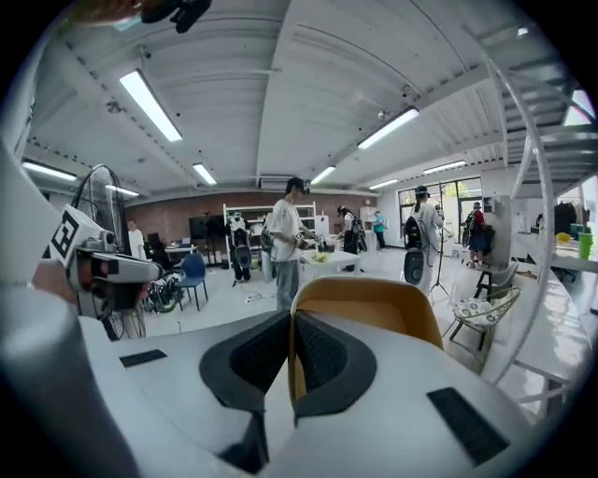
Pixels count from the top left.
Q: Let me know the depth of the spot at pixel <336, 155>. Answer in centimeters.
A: 319.5
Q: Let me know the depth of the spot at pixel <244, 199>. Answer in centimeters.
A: 445.5
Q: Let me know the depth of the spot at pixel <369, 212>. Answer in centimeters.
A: 527.5
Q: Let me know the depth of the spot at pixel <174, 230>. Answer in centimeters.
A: 378.7
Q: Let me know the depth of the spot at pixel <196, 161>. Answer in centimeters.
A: 267.3
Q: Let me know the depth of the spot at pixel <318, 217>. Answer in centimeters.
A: 483.7
